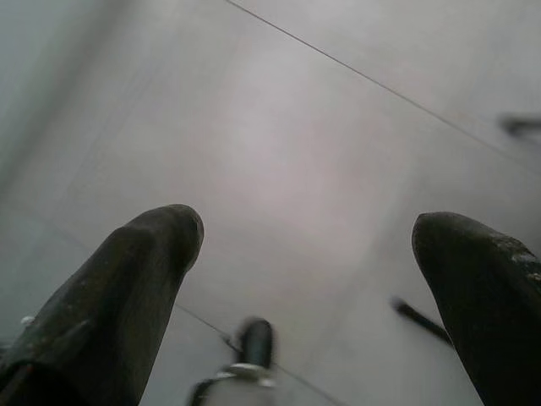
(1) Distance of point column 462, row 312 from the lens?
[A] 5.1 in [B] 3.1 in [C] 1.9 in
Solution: B
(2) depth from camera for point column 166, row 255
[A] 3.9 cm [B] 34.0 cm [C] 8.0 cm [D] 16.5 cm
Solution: C
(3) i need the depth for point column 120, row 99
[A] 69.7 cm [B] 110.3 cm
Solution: A
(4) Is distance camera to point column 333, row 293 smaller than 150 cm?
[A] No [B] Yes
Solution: B
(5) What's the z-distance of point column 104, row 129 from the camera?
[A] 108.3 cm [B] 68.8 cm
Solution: B
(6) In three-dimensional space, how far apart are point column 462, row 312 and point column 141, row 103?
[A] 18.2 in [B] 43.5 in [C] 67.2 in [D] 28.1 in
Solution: D
